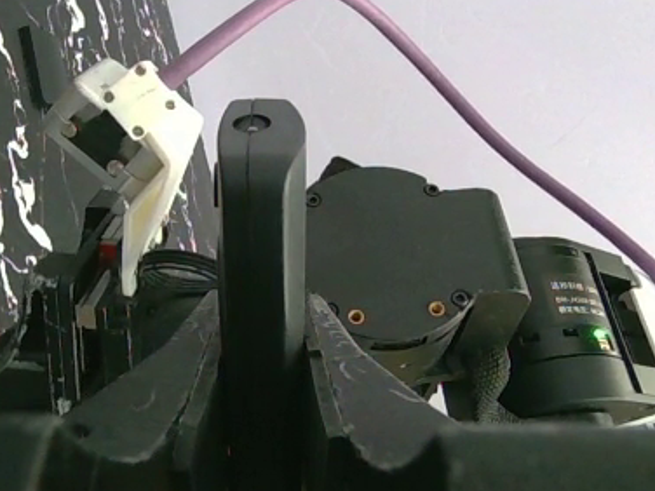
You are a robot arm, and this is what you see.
1. Tell me if point (284, 82) is farther away than point (452, 343).
Yes.
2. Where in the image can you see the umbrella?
Not in view.
3. Give the pixel coordinates of the slim black remote control.
(262, 249)
